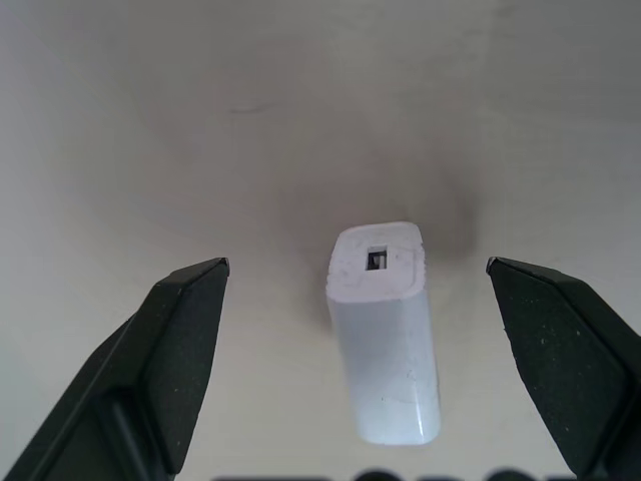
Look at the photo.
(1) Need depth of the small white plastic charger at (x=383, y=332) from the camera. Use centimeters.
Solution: 9.5 cm.
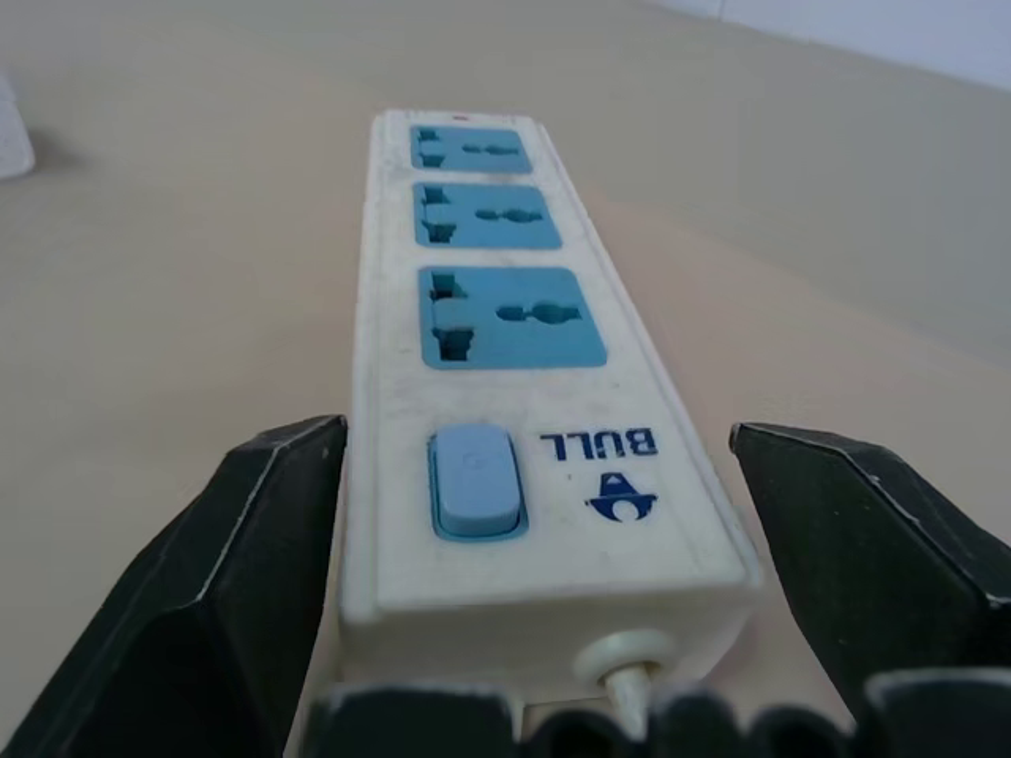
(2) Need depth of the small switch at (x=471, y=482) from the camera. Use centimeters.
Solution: 8.8 cm.
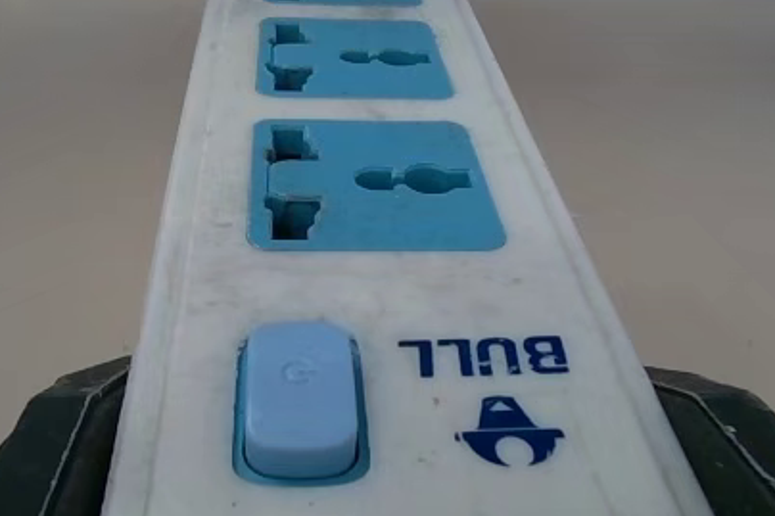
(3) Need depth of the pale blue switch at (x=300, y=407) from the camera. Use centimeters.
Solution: 6.8 cm.
